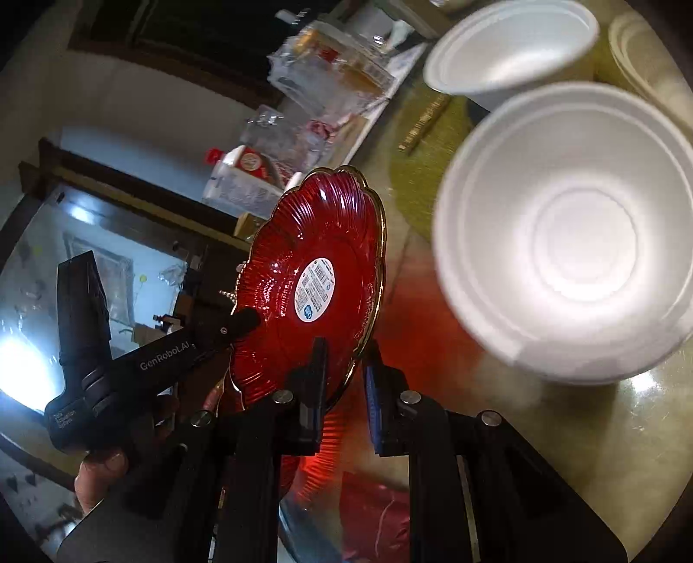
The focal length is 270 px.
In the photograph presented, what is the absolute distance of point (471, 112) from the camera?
0.180m

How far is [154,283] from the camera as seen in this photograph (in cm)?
117.2

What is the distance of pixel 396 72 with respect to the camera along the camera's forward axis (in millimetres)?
326

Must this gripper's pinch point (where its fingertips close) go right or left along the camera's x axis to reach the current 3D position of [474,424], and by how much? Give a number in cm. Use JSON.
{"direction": "right", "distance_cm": 3.9}

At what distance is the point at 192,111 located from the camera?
45.18 inches

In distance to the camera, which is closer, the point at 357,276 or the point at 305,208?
the point at 357,276

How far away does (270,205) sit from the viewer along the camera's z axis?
34.0 cm

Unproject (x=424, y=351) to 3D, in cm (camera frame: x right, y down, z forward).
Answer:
(5.9, 4.9, 18.3)

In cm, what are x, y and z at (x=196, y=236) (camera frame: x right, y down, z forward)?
(-85.0, -27.1, 137.0)

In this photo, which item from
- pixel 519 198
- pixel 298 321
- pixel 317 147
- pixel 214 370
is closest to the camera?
pixel 519 198

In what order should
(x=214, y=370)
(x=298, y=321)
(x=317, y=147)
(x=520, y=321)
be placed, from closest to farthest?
(x=520, y=321) → (x=298, y=321) → (x=317, y=147) → (x=214, y=370)

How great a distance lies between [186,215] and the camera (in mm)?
1447

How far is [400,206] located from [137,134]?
186.7 cm

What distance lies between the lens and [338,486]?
193 mm

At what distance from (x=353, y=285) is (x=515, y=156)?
0.367ft

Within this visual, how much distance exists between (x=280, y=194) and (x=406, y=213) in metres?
0.196

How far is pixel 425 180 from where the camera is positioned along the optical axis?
21.0cm

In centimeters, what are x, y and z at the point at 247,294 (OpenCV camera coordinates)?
(-7.8, 0.9, 20.8)

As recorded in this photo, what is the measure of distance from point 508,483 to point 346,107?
0.483 metres

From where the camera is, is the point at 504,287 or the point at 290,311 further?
the point at 290,311

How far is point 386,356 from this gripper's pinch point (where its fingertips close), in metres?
0.093

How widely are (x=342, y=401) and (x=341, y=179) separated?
190mm

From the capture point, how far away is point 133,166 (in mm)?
1289

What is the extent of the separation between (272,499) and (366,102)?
1.526 feet

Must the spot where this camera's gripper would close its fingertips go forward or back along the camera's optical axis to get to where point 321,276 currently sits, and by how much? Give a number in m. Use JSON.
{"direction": "forward", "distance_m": 0.039}

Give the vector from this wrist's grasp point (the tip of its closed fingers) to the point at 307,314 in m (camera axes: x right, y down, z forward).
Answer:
(-0.024, -0.016, 0.041)

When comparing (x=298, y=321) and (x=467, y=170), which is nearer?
(x=467, y=170)
